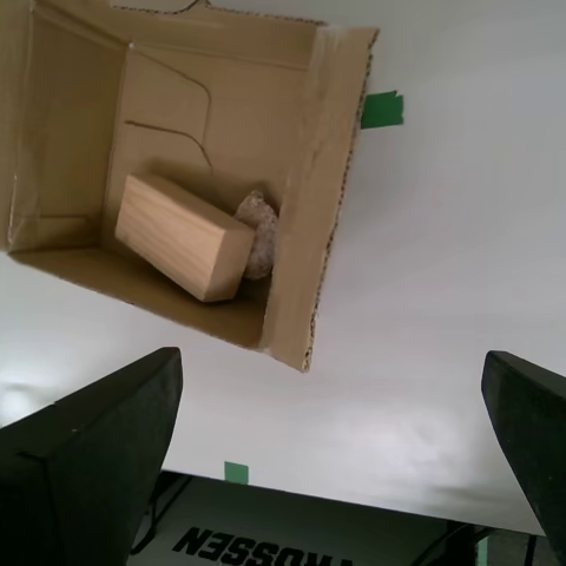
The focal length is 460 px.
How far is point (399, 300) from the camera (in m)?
0.36
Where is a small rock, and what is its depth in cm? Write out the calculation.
Position in the image: (258, 234)
Endpoints: (252, 191), (265, 276)
Size in the image = sqrt((265 - 252)**2 + (276 - 191)**2) = 86 px
Physical size ~ 7.0 cm
Distance from the camera = focal length * physical size / size in the image = 460 * 7.0 / 86 = 37.4 cm
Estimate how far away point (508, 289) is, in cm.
33.6
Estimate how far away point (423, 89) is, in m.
0.34
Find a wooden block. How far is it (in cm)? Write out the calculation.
Position in the image: (182, 236)
Endpoints: (160, 271), (201, 199)
Size in the image = sqrt((201 - 160)**2 + (271 - 199)**2) = 83 px
Physical size ~ 6.6 cm
Distance from the camera = focal length * physical size / size in the image = 460 * 6.6 / 83 = 36.6 cm
